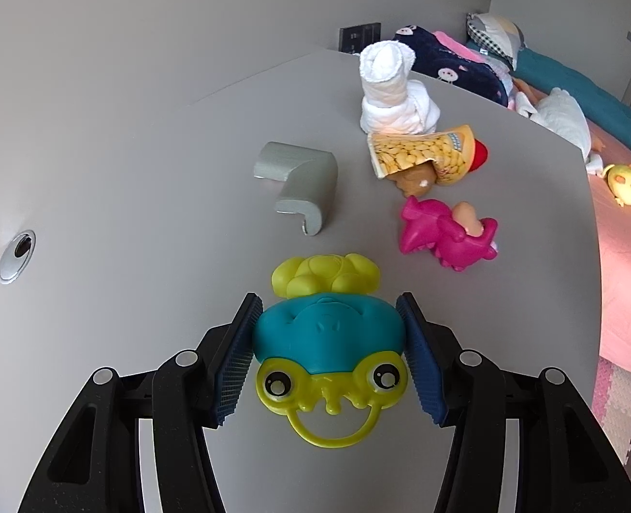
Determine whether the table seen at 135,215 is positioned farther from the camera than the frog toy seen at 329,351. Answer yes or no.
yes
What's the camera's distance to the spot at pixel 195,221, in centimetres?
20.8 centimetres from the camera.
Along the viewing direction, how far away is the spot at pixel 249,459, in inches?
Somewhere near 4.7 inches.
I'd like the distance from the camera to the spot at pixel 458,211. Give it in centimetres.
It's about 16.6 centimetres away.
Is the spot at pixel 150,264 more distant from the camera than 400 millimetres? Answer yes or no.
no
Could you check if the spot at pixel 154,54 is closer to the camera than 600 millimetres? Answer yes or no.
yes
